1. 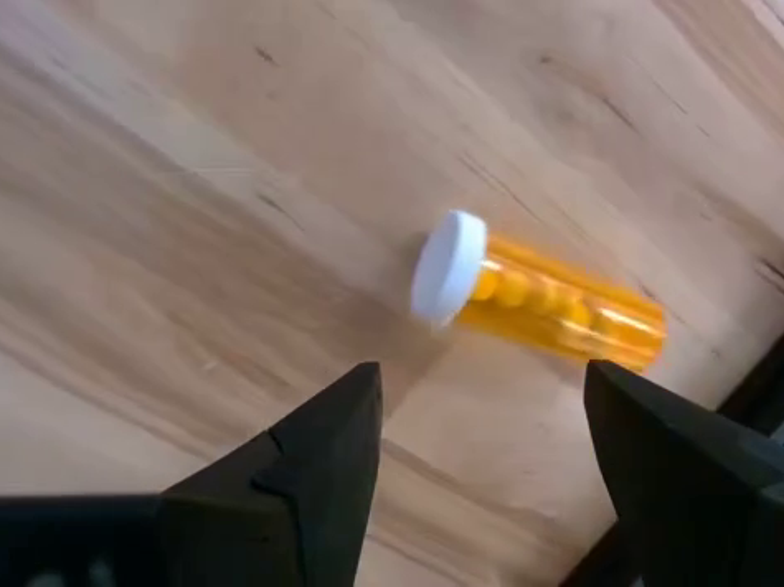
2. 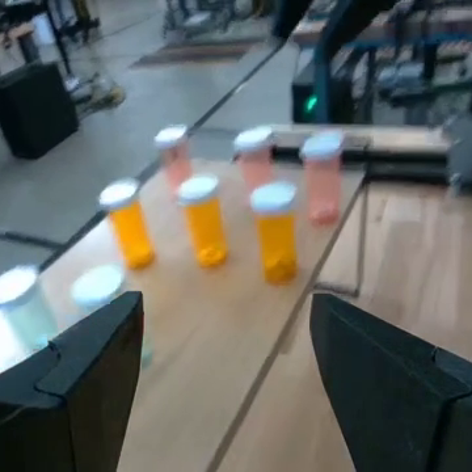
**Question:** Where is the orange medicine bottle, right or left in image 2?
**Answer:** left

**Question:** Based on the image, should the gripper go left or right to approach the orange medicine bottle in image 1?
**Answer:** right

